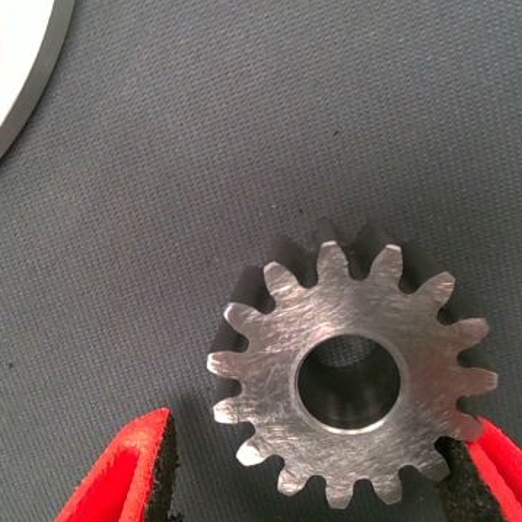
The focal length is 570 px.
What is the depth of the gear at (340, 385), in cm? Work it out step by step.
Physical size ≈ 3.2 cm
Opposite edges: (283, 458), (421, 283)
Apparent size = √((421 − 283)² + (458 − 283)²) = 223 px
Distance from the camera = focal length × physical size / apparent size = 570 × 3.2 / 223 = 8.2 cm
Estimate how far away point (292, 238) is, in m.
0.101
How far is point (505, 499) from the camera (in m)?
0.069
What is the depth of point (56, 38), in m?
0.093
